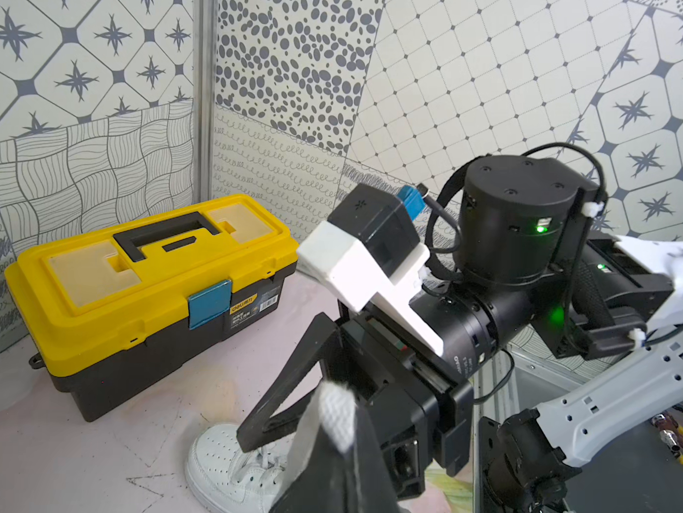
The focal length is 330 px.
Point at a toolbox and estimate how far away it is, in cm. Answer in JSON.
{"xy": [130, 294], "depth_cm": 39.5}
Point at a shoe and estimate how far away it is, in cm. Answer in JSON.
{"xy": [232, 477], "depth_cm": 37.8}
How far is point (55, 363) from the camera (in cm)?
34.1
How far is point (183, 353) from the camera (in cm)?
50.7
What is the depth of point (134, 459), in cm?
42.2
